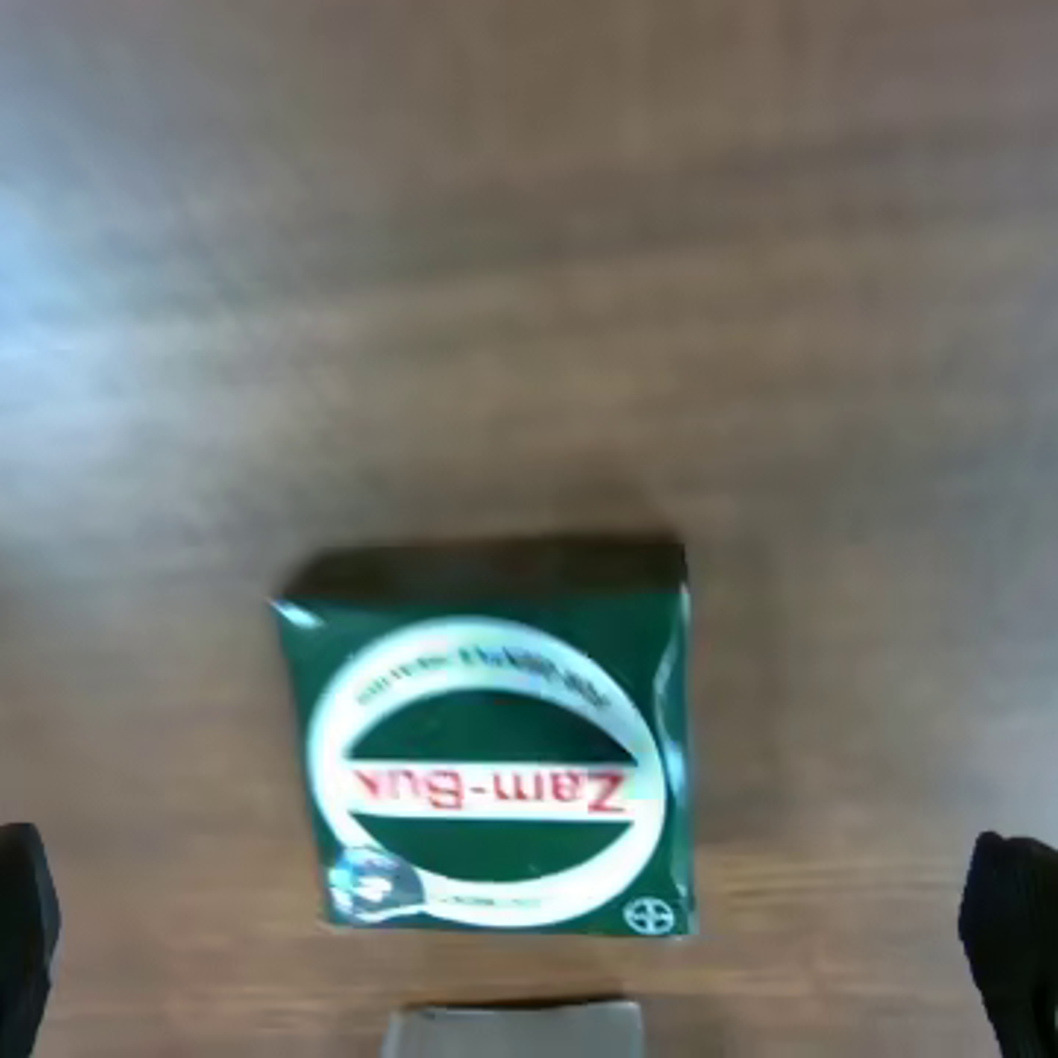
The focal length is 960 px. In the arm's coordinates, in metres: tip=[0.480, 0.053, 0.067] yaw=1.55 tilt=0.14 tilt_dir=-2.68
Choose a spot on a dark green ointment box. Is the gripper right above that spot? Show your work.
Dark green ointment box: pixel (486, 656)
Where the gripper would land: (555, 655)
Error right in the picture ≈ -0.011 m
Error up in the picture ≈ -0.001 m
Picture right, in the arm's axes = (cos(yaw), sin(yaw)) = (cos(1.55), sin(1.55)) = (0.021, 1.000)
Picture up, in the arm's axes = (-sin(yaw), cos(yaw)) = (-1.000, 0.021)
Move = error right × picture right + error up × picture up = -0.011 × (0.021, 1.000) + (-0.001) × (-1.000, 0.021) = (0.001, -0.011) m
Goal = tip + move = (0.480, 0.053) + (0.001, -0.011) = (0.481, 0.042) m
Length of the move = √(0.001² + (-0.011)²) = 0.011 m
Lined up (within 0.02 m)? 0.011 < 0.02, so yes
